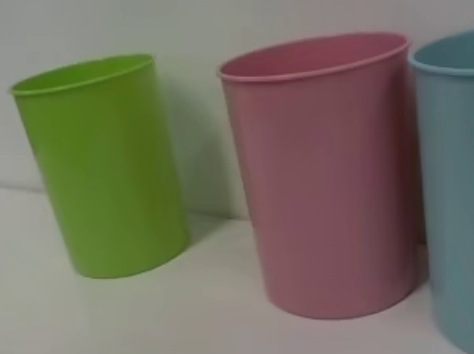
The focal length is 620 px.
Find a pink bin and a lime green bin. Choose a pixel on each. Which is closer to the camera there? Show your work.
Pink bin: pixel (325, 155), depth ≈ 47.9 cm
Lime green bin: pixel (102, 152), depth ≈ 63.7 cm
Comparison: 47.9 < 63.7
Closer to the camera: pink bin
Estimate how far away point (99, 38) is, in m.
0.792
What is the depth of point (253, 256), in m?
0.684
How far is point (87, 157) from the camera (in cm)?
63.8
